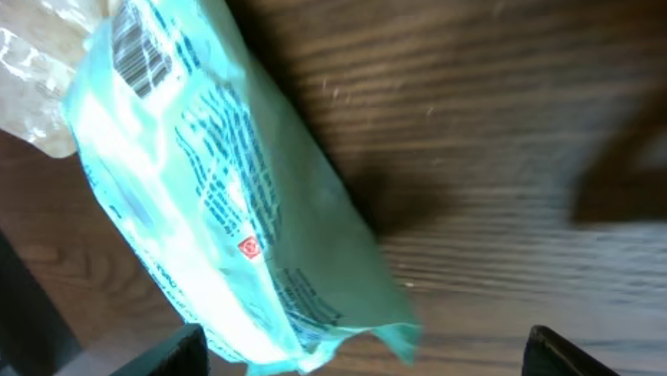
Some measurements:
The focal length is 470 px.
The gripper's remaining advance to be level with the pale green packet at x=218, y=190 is 33mm.
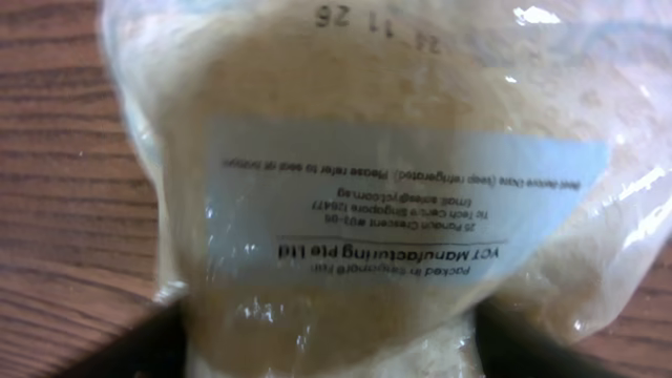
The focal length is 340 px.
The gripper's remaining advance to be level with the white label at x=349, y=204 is 6mm.
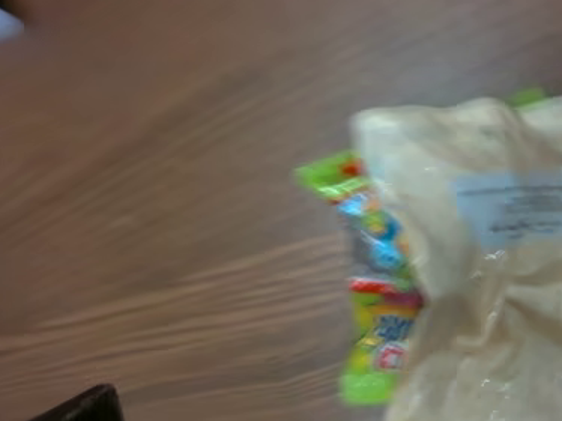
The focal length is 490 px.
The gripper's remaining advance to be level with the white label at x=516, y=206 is 135mm.
